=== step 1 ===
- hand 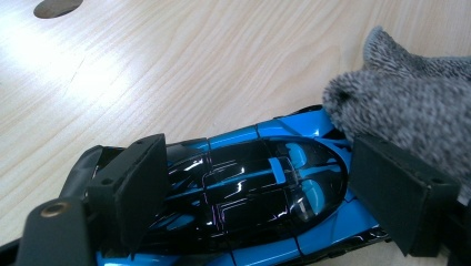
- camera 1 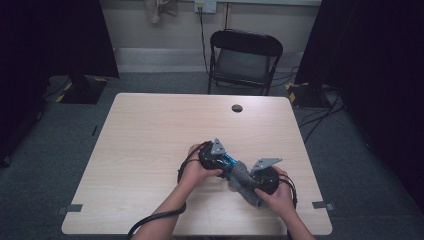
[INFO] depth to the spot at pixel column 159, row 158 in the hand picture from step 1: 8 centimetres.
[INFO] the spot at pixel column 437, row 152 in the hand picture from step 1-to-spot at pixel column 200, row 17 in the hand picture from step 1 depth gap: 14 centimetres.
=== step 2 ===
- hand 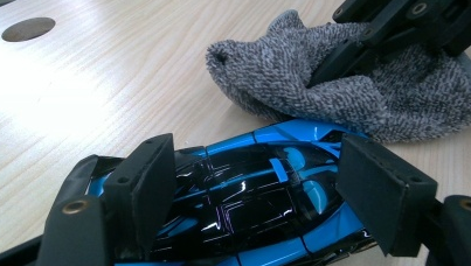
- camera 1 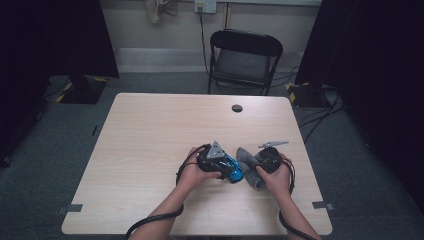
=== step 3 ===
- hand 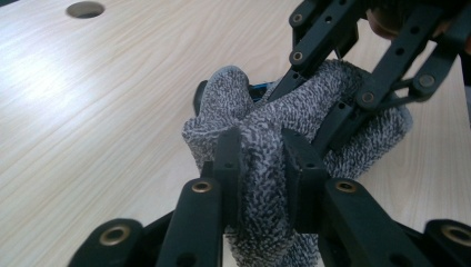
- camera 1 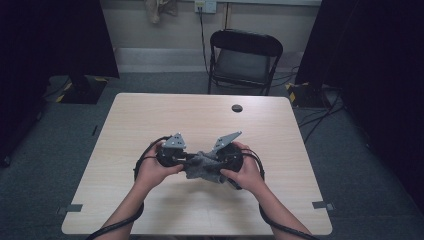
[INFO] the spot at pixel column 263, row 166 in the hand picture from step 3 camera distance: 9 centimetres.
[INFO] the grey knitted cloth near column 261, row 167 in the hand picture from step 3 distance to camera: 9 centimetres.
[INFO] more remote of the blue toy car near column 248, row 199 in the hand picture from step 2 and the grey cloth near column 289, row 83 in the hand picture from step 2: The grey cloth.
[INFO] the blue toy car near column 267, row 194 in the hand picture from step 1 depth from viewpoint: 9 centimetres.
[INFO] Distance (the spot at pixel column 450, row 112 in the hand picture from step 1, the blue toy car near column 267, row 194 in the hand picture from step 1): 7 centimetres.
